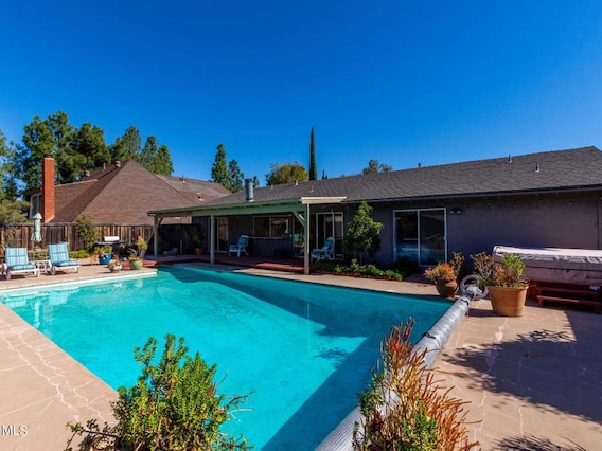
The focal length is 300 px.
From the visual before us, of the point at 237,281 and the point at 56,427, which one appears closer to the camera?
the point at 56,427

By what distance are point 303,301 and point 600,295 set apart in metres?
6.56

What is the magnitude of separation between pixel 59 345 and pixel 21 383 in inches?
105

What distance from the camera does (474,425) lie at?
8.66 feet

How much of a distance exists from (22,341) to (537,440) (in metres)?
6.57

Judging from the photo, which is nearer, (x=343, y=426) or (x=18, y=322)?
(x=343, y=426)

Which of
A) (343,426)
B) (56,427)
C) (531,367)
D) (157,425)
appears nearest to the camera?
(157,425)

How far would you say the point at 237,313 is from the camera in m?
7.91

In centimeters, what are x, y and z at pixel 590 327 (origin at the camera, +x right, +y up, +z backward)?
(474, -168, -516)

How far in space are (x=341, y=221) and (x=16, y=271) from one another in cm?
1255

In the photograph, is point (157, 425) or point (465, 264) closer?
point (157, 425)

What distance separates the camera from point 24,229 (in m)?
14.2

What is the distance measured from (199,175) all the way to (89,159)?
45.8ft

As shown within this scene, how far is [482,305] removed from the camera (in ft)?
21.9

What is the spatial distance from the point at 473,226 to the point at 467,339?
669 cm

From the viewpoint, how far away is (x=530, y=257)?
6783 mm

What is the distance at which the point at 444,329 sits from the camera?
4.41 metres

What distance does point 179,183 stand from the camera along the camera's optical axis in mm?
28087

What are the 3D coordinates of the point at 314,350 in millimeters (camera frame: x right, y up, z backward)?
(234, -2306, -5590)

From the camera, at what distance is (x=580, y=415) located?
2.81m

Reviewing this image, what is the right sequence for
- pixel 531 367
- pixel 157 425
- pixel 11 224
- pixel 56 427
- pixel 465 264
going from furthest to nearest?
pixel 11 224 → pixel 465 264 → pixel 531 367 → pixel 56 427 → pixel 157 425

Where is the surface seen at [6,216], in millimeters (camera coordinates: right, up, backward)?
(-13960, 426, -13906)

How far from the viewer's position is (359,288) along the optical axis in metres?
9.12
